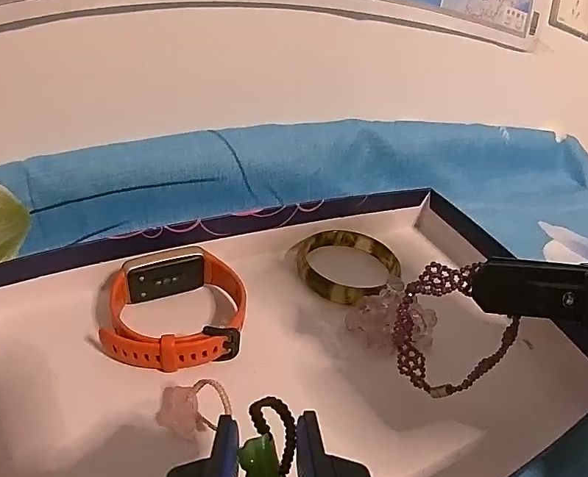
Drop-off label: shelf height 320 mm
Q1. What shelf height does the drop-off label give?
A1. The label gives a shelf height of 320 mm.

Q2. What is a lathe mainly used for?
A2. Shaping a spinning workpiece.

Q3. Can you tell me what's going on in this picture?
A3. A shallow white box with a dark rim holds a smartwatch, a bangle and some beaded jewellery, with black gripper parts reaching in from the edges.

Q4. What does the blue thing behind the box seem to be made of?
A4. It seems to be made of fabric.

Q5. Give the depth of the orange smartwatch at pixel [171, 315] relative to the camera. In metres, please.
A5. 0.216 m

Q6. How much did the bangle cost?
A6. Can't tell from the photo.

